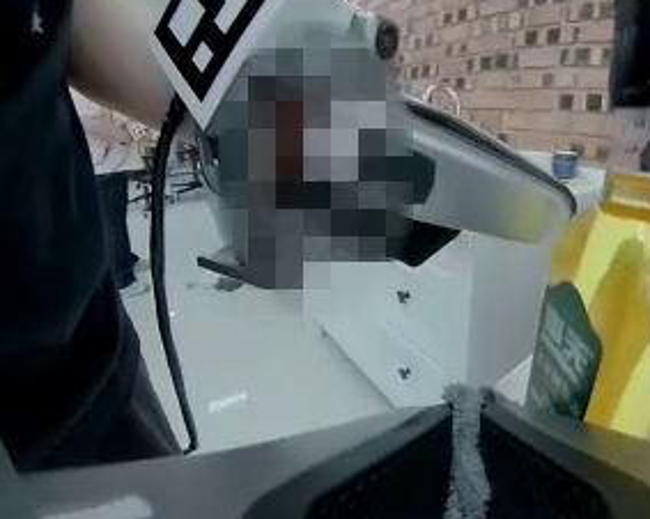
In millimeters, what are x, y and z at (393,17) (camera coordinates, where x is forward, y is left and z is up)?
(1250, -210, 998)

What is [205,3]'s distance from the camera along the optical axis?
0.116m

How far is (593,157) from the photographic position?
0.623 metres

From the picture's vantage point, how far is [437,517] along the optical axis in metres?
0.095

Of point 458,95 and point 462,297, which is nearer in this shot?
point 462,297

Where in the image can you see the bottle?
(646,292)

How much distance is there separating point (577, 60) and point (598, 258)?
0.875 meters

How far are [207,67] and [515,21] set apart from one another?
1.002m

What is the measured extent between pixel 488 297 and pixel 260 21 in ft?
1.803

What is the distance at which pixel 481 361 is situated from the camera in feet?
1.942

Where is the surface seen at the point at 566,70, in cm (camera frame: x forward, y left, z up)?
(63.3, -55.2, 48.1)

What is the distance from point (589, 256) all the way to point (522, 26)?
1004 mm

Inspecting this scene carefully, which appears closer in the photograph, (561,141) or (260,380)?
(561,141)

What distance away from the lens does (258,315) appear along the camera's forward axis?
1.781m

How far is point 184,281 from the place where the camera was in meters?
2.260

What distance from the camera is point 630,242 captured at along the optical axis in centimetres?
6.0

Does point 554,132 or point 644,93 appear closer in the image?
point 644,93

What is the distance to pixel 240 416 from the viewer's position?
46.94 inches
